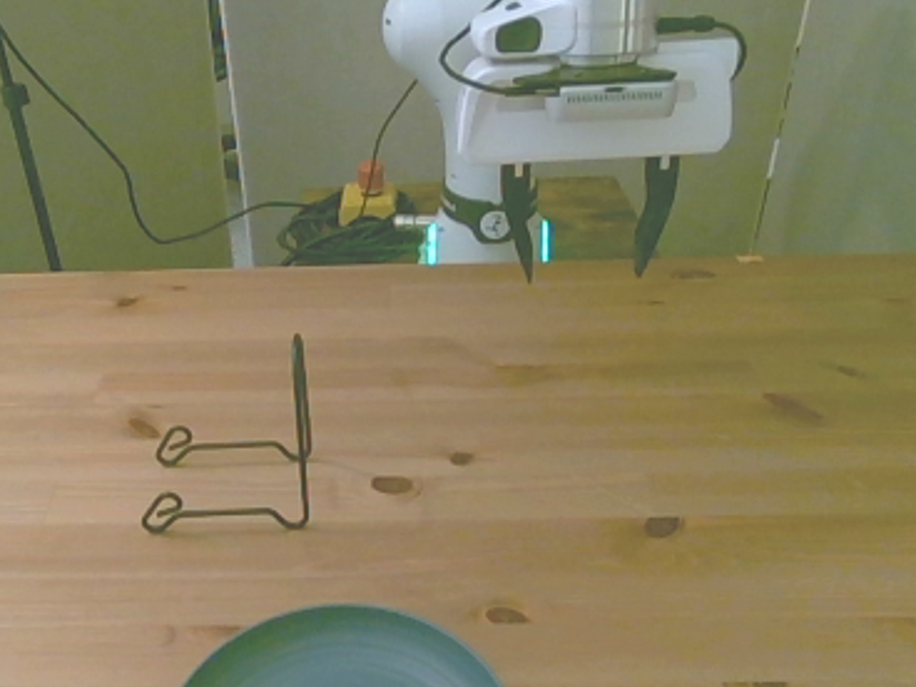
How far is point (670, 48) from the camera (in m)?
0.679
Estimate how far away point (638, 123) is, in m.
0.695
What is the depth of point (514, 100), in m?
0.693
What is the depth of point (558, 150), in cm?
70.6
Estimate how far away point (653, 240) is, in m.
0.742
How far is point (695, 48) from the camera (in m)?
0.674
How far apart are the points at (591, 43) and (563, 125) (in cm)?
6.6
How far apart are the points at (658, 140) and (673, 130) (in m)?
0.012
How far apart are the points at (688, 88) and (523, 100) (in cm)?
11.5
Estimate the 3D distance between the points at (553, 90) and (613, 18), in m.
0.067
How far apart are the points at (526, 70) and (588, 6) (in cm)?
5.9
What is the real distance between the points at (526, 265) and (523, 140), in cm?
10.1
